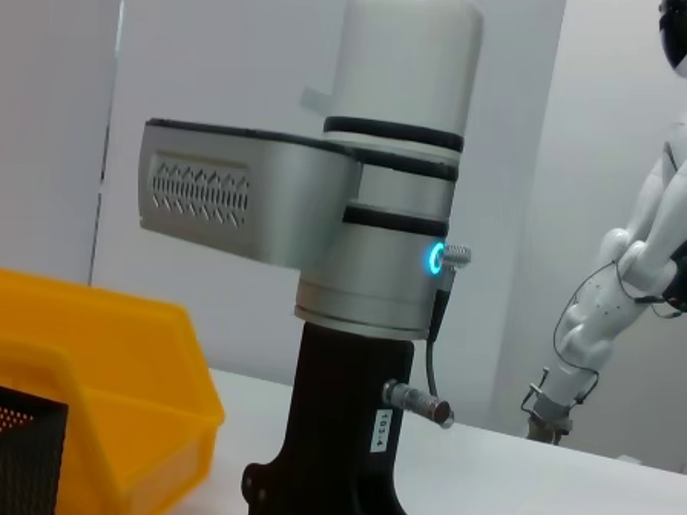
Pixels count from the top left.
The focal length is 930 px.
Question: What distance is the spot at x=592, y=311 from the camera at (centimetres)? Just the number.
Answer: 196.0

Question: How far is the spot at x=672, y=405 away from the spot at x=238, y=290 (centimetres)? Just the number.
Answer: 163.5

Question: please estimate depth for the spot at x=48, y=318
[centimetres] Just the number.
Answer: 55.2

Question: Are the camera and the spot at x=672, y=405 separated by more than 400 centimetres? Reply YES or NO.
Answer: NO

